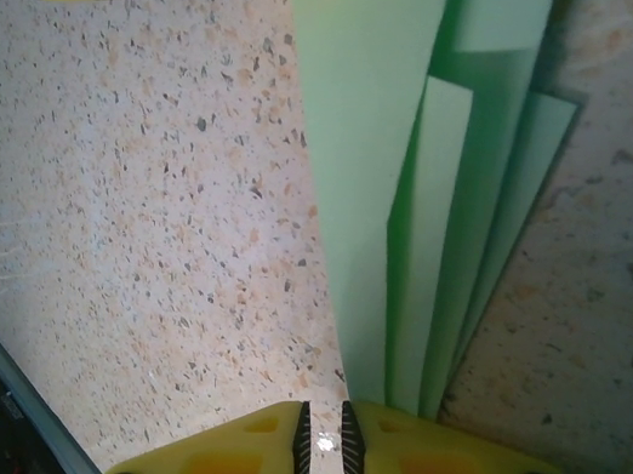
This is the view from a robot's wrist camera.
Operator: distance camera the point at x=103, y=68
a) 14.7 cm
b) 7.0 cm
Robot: a
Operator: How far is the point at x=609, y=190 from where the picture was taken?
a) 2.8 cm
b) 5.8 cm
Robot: b
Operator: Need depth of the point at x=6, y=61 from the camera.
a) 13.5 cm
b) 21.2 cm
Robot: b
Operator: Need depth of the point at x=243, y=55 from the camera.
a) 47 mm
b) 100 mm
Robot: b
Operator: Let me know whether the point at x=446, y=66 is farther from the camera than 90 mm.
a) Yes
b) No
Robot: b
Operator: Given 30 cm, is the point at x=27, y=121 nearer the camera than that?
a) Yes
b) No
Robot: a
